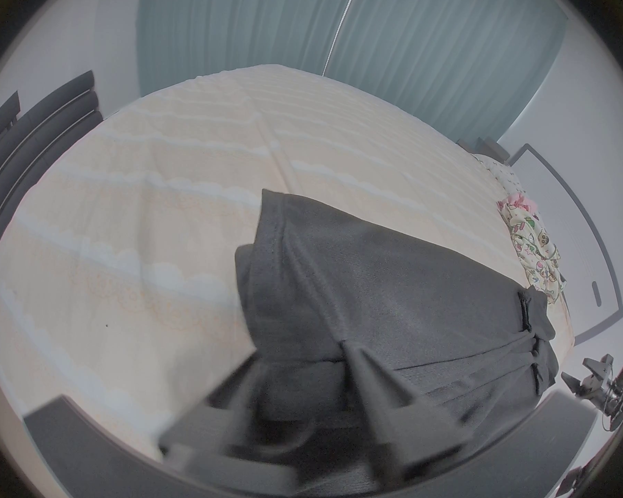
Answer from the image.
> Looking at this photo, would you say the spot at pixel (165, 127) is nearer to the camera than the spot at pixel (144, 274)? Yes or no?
no
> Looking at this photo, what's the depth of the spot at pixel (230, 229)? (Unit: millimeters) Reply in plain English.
Close to 114 millimetres.
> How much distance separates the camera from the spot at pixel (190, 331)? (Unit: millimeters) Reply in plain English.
Somewhere near 75 millimetres.
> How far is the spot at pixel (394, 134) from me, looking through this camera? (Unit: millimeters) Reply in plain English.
Estimated at 373 millimetres.
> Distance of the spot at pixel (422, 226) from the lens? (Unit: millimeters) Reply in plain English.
It's roughly 186 millimetres from the lens.
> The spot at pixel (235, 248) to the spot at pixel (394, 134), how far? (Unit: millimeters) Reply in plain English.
Somewhere around 462 millimetres.
